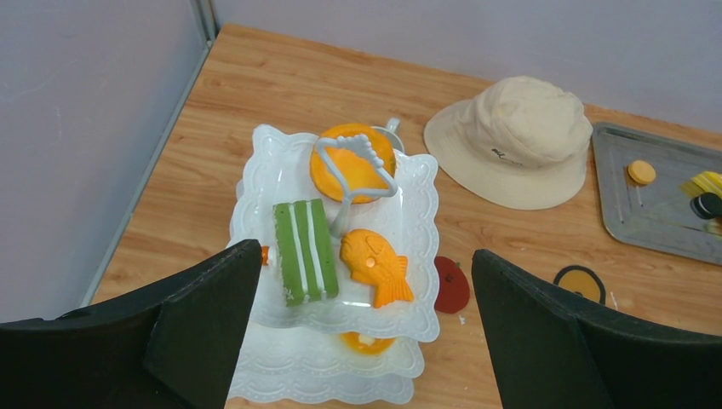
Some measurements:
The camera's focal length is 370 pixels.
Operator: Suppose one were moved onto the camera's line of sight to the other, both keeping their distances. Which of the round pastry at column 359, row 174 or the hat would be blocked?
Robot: the hat
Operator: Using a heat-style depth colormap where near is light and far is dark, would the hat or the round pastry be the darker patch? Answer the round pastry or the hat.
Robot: the hat
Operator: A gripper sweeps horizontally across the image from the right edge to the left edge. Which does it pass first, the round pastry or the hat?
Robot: the hat
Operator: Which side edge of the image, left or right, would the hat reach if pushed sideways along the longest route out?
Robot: left
